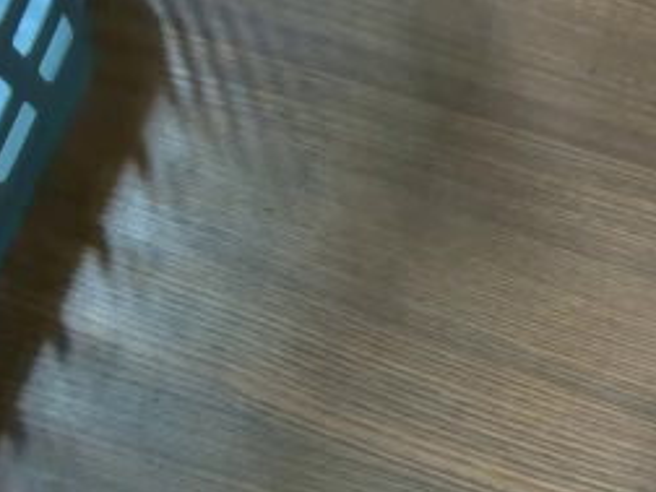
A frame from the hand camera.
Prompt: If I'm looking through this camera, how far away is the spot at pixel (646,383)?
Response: 308 millimeters

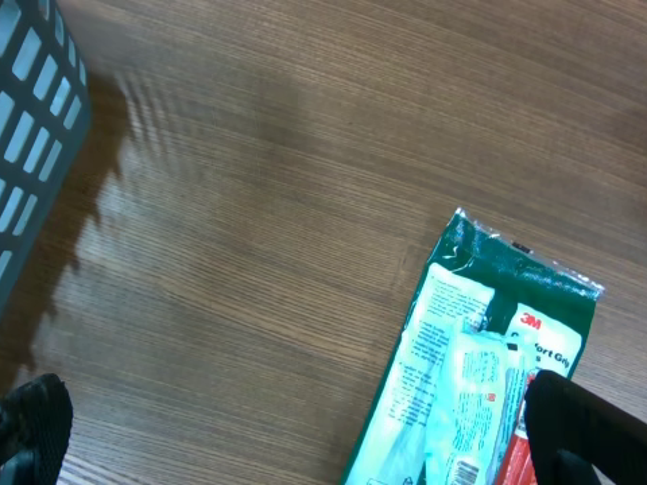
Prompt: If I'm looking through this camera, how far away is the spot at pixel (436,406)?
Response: 299 millimeters

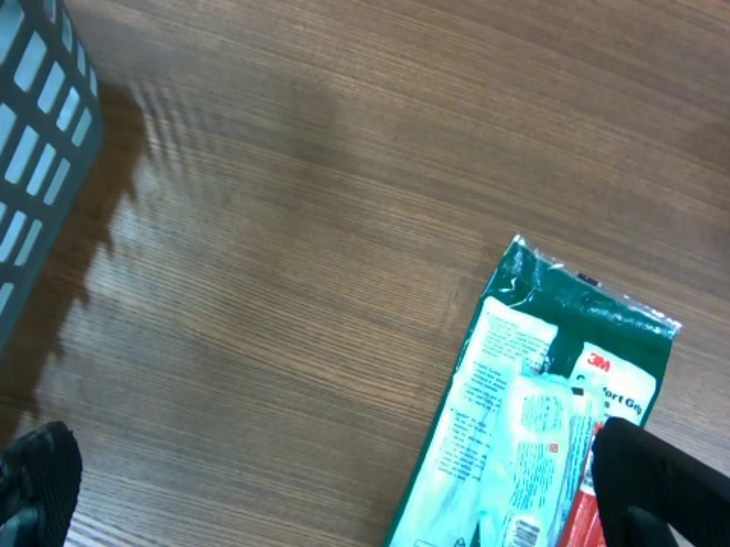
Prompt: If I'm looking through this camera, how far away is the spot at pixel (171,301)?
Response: 308 millimeters

